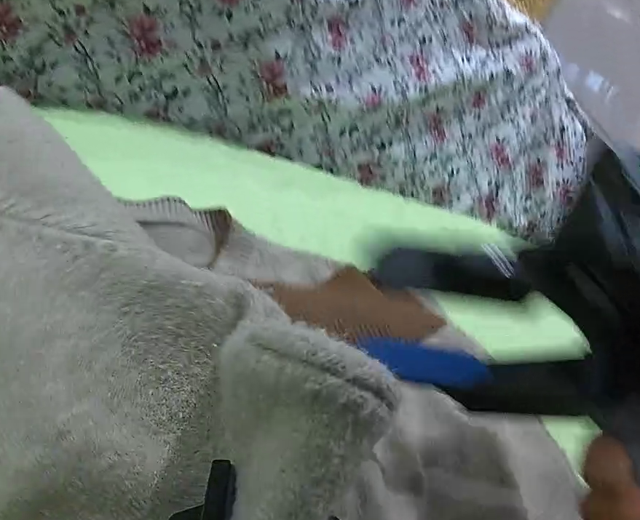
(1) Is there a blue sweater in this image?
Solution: no
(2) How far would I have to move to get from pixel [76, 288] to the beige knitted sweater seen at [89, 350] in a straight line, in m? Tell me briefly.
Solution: Around 0.02 m.
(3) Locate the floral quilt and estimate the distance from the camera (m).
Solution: [190, 9], 0.40 m
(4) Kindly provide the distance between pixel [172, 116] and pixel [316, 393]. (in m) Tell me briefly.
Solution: Around 0.45 m, point to point.
